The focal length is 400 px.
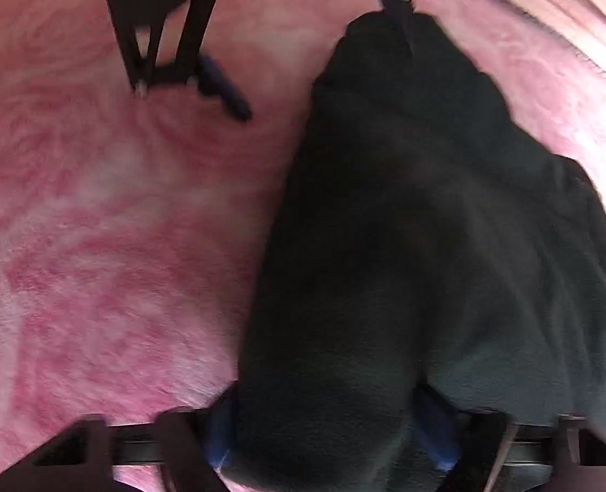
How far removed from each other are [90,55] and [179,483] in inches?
9.33

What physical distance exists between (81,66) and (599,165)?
465 mm

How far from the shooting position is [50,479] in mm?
55

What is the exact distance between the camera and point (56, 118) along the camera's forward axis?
0.181m

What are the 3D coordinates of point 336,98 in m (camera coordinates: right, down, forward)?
(0.018, -0.082, 0.216)

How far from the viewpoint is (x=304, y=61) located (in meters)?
0.252

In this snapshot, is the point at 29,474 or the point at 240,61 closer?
the point at 29,474

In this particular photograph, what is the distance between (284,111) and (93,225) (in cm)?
12.2

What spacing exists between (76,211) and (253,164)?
0.090 m

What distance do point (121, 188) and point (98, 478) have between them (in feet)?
0.476

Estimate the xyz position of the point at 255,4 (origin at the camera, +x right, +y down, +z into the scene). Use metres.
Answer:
(-0.037, -0.183, 0.267)

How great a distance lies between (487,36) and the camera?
1.257 ft

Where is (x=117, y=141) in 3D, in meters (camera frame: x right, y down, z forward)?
(-0.093, -0.055, 0.187)

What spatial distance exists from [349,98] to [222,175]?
0.269ft

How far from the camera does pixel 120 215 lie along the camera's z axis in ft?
0.562

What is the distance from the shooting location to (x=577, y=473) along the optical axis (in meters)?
0.054

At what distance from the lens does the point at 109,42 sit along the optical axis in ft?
0.691

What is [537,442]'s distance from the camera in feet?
0.233

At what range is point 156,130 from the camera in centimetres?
19.6
